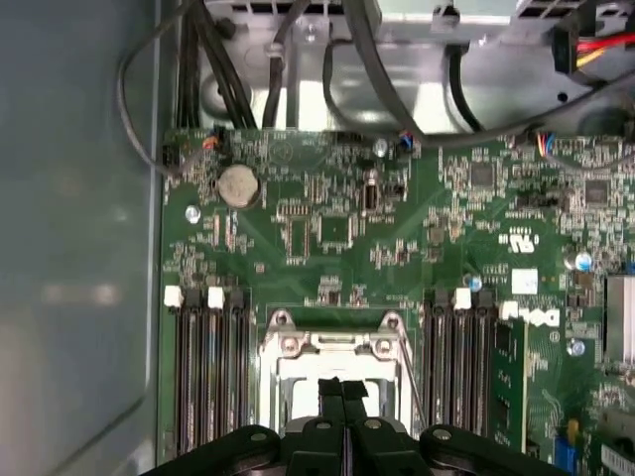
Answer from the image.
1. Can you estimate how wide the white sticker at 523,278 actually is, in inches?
0.5in
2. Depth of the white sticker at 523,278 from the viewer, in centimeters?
19.7cm
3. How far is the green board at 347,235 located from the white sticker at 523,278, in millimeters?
91mm
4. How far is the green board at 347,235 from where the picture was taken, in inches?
7.8in
